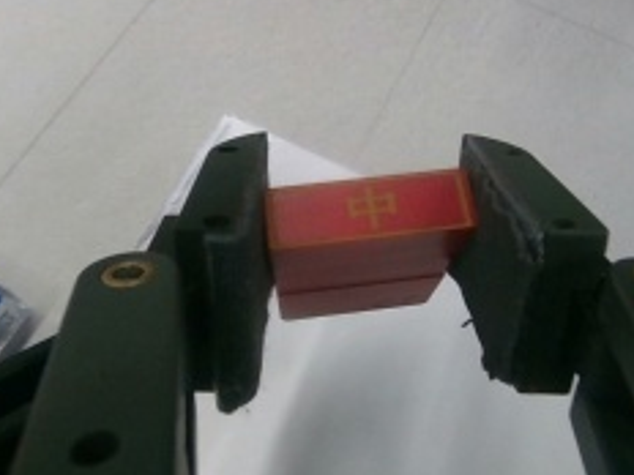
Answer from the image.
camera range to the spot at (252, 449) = 15.2 cm
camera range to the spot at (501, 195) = 9.1 cm
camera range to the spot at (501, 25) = 21.6 cm
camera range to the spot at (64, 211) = 17.6 cm
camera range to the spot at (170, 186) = 18.1 cm
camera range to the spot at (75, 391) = 5.8 cm
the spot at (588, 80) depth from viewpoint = 20.8 cm
